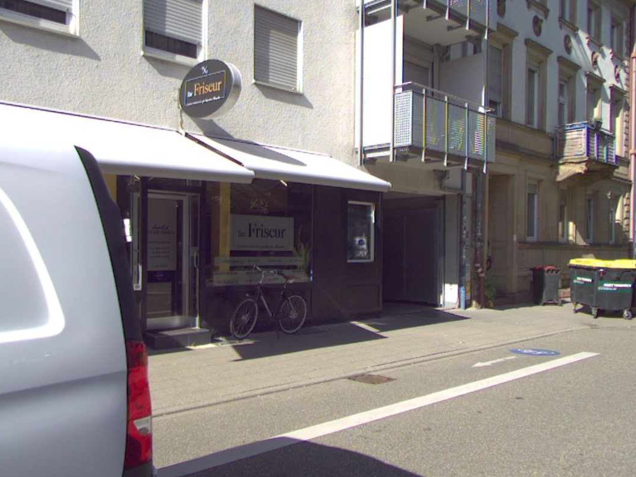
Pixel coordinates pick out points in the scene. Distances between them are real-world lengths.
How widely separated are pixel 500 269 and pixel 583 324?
4.16 m

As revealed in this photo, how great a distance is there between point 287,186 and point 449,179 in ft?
17.2

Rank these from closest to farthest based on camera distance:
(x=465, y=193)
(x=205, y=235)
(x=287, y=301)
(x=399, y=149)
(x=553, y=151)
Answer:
(x=205, y=235)
(x=287, y=301)
(x=399, y=149)
(x=465, y=193)
(x=553, y=151)

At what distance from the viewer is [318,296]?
37.4 feet

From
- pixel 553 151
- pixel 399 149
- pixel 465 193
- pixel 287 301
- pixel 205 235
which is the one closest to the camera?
pixel 205 235

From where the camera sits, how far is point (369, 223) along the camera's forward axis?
12909 mm

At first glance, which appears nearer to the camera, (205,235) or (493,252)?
(205,235)

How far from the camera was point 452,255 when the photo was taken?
15.7 meters

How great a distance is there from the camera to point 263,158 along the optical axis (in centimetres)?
878

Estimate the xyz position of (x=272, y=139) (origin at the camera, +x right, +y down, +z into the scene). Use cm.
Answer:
(-81, -168, 1064)

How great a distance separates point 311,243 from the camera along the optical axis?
456 inches

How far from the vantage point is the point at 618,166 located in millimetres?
23788

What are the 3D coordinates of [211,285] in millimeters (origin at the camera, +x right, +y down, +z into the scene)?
(-1715, 734, 9547)

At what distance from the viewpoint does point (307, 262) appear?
1149cm

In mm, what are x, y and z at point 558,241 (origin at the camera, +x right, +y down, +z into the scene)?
(7221, 102, 19568)

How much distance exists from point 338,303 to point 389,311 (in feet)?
7.42

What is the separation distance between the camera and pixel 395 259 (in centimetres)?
1681

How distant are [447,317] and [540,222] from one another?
24.0 feet

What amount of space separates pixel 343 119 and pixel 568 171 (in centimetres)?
1000

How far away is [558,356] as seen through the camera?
9.54 metres

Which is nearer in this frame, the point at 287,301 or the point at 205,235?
the point at 205,235

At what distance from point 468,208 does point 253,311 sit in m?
7.71
